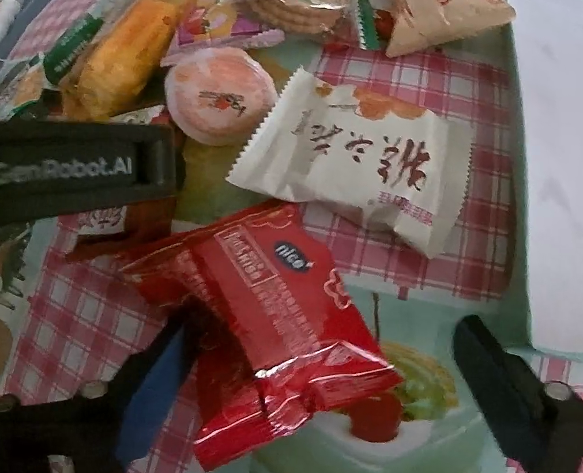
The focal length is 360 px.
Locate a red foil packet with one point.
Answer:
[270, 313]

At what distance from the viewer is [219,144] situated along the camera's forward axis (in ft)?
0.53

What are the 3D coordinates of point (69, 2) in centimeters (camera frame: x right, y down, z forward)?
(-25.4, -25.0, 27.1)

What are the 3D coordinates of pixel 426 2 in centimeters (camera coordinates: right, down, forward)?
(6.0, -10.8, 12.9)

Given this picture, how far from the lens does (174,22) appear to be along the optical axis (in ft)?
0.55

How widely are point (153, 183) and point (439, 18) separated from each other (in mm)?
141

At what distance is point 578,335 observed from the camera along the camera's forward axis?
0.10m

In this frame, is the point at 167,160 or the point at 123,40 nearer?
the point at 167,160

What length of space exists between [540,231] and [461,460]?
0.315 ft

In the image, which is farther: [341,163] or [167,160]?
[341,163]

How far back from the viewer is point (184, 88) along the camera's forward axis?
0.14 meters

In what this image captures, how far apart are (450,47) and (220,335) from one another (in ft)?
0.58

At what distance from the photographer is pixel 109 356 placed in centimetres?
14.1

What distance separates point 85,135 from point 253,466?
0.12 m

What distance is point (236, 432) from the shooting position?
87mm

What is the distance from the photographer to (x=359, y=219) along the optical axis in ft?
0.43

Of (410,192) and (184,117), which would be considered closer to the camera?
(410,192)

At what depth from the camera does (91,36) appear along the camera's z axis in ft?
0.55
